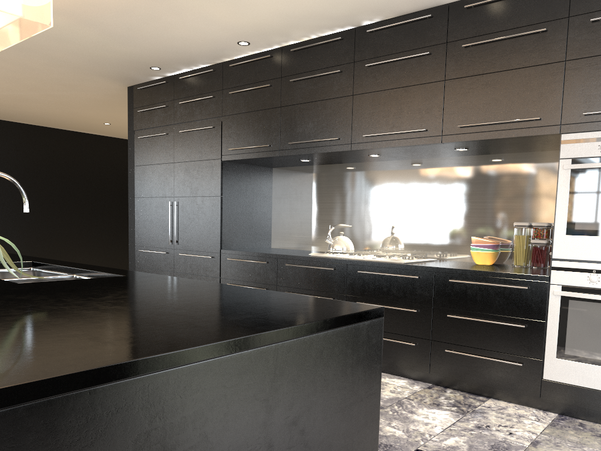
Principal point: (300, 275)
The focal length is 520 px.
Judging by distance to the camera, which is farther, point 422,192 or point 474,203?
point 422,192

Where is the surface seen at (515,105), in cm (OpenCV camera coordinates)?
(128, -101, 309)

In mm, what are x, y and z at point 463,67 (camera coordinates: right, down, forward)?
(1034, -1314, 3276)

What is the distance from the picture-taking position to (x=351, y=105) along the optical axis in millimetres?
3827

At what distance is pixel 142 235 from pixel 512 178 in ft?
12.3

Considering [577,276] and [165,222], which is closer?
[577,276]

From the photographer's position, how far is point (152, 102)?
538cm

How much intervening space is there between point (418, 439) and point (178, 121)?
3.88m

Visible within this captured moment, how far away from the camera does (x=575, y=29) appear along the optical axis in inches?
113

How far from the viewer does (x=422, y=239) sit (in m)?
4.28

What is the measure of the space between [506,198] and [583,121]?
100 cm

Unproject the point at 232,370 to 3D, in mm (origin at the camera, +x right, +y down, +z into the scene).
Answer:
(-141, 197, 1075)

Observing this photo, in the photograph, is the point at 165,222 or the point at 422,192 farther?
the point at 165,222

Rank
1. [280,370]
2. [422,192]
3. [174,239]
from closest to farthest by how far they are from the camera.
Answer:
[280,370] < [422,192] < [174,239]

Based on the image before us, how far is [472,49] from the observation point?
324 centimetres

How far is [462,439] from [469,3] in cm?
261

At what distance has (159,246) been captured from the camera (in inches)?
215

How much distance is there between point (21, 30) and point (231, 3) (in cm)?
163

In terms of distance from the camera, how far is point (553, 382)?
3.05 m

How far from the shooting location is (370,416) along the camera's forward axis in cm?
152

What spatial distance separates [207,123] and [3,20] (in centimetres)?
286

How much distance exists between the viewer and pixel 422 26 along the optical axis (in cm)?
343

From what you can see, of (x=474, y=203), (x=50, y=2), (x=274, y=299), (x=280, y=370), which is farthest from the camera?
(x=474, y=203)
